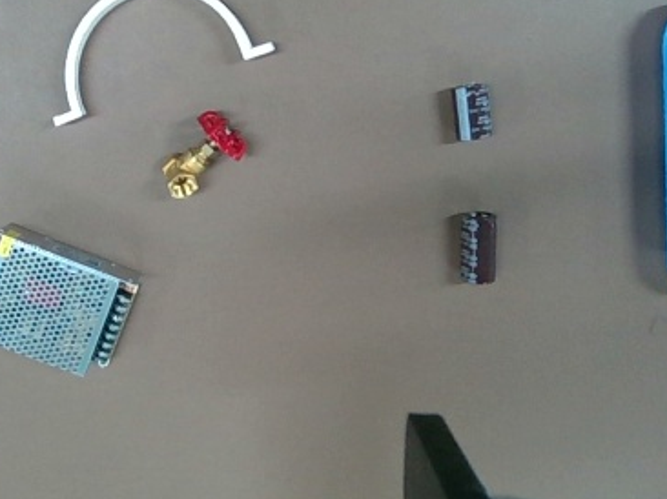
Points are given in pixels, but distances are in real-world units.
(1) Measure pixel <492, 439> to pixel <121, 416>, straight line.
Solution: 362 millimeters
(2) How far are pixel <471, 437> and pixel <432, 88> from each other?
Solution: 341 millimeters
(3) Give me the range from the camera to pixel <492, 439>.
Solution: 731 millimeters
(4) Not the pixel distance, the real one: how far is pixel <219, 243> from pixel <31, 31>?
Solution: 251 millimeters
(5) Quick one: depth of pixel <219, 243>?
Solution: 644 millimeters
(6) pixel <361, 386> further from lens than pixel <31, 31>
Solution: yes
